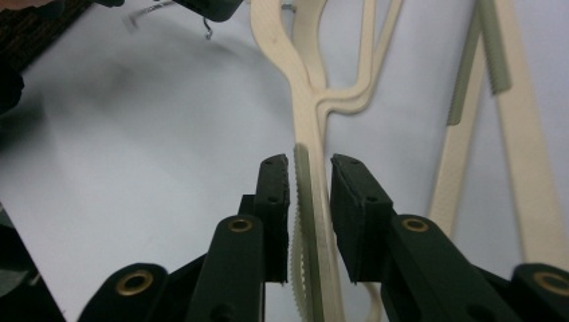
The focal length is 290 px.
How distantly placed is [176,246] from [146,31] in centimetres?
19.2

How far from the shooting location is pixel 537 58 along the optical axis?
15.6 cm

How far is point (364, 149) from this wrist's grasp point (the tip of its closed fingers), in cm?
6.8

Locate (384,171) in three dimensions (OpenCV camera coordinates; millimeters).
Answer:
(56, 5, 160)

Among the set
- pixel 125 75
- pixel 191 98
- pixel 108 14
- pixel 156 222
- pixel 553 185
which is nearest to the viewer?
pixel 553 185

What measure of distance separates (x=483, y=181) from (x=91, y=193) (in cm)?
24.8

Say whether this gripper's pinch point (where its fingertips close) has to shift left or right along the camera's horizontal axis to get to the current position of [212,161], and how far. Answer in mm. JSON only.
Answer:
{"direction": "left", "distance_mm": 55}

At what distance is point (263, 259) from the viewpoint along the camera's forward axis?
0.062 metres

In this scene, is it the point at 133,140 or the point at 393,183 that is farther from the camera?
the point at 133,140

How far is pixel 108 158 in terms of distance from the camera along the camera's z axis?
218 mm

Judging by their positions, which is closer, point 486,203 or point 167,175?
point 486,203

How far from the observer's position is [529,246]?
0.115 m

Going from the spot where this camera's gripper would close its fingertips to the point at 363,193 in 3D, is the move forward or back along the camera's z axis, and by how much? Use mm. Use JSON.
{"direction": "back", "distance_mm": 36}

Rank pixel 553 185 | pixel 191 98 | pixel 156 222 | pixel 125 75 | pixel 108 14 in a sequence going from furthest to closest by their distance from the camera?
pixel 108 14 > pixel 125 75 > pixel 191 98 > pixel 156 222 > pixel 553 185

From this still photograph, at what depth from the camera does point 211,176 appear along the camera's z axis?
18.8 cm

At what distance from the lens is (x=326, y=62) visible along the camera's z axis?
193 millimetres

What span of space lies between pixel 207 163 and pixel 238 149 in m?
0.023

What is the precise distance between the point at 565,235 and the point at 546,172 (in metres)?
0.030

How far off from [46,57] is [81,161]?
0.141 meters

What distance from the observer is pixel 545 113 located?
14.5 cm

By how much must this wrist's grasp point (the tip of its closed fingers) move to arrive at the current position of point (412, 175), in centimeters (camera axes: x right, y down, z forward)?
(6.0, -0.1, 4.3)

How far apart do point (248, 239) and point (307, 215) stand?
0.034 metres

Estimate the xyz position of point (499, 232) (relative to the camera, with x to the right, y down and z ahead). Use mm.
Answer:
(92, 30, 123)

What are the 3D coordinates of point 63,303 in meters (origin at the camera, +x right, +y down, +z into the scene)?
(-0.141, 0.092, 0.186)

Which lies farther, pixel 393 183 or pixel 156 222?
pixel 156 222

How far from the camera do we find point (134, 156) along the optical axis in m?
0.211

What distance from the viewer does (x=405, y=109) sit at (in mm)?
168
